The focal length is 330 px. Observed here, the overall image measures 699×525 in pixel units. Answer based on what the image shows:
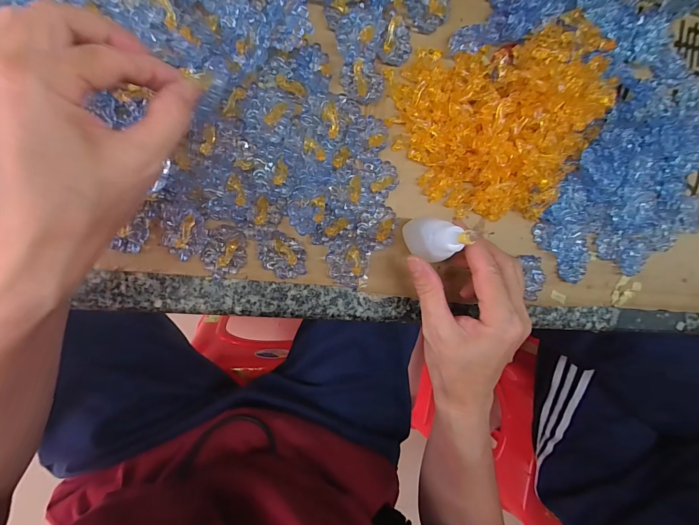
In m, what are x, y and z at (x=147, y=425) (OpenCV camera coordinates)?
(-0.213, 0.172, 0.347)

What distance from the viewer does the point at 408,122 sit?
253 millimetres

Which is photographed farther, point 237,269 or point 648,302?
point 648,302

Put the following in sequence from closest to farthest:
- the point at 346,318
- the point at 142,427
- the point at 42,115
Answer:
the point at 42,115
the point at 346,318
the point at 142,427

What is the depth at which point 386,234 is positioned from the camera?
259 millimetres

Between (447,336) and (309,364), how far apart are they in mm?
237

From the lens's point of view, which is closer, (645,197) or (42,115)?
(42,115)

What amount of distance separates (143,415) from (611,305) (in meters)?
0.478

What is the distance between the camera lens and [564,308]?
0.302 metres

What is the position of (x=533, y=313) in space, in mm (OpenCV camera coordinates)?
(166, 46, 298)

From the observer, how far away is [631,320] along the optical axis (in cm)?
31.6

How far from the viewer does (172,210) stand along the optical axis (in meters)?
0.229

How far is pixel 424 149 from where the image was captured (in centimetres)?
25.6

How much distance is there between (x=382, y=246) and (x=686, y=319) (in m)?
0.324

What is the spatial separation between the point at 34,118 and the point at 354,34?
198 millimetres

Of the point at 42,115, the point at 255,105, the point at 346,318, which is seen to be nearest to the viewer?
the point at 42,115

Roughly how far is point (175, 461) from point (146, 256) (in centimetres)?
22.3

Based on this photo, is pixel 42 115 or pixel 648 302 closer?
pixel 42 115

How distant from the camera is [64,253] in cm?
14.8

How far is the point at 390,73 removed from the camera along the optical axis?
0.252 metres

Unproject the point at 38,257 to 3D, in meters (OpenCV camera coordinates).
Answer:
(-0.136, -0.002, 0.143)

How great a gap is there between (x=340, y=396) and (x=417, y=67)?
0.346 m

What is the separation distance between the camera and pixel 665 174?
29.7 cm
